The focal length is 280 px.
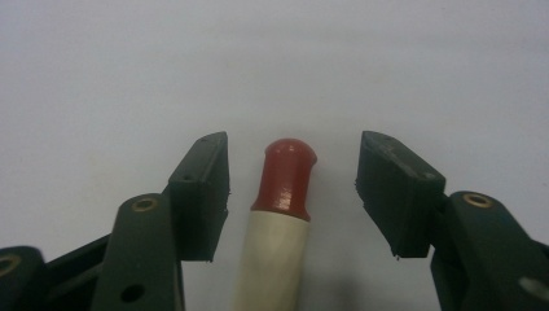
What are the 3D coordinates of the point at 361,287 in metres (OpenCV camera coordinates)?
(0.035, 0.052, 0.111)

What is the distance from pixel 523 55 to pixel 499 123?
4.5 cm

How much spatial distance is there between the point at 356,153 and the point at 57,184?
0.142m

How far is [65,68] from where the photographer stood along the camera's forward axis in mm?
158

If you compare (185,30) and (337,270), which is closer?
(337,270)

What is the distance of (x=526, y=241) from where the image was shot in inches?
2.22

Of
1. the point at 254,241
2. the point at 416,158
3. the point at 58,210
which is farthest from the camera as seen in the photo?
the point at 58,210

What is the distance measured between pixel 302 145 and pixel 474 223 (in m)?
0.065

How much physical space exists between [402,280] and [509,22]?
15.1 centimetres

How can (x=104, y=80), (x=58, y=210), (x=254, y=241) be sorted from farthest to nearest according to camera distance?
(x=104, y=80), (x=58, y=210), (x=254, y=241)

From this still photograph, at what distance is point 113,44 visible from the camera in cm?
16.3

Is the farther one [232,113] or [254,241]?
[232,113]

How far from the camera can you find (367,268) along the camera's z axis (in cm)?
11.3

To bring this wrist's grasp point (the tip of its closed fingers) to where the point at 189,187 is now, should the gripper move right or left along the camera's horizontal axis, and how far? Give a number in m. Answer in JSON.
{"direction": "left", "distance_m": 0.031}

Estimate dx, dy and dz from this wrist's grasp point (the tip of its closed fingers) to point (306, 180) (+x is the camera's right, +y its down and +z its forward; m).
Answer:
(0.004, 0.004, 0.001)

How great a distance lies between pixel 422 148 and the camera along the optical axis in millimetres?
130

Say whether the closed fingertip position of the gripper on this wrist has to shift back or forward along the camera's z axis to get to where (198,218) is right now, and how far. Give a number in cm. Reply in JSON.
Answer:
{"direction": "back", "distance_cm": 3.8}

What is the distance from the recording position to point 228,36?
0.160 metres

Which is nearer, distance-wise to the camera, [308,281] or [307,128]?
[308,281]

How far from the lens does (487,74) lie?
142 mm

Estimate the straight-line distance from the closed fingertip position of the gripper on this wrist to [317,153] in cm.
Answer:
2.4

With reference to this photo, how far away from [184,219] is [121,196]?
0.072 metres

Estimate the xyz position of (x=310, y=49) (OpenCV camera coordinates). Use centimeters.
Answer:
(2.0, -5.8, 15.4)

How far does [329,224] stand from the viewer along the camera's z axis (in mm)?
120

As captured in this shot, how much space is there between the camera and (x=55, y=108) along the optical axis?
14.9cm

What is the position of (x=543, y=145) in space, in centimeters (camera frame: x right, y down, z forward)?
(12.2, -0.4, 12.7)

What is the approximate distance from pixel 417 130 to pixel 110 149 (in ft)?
0.490
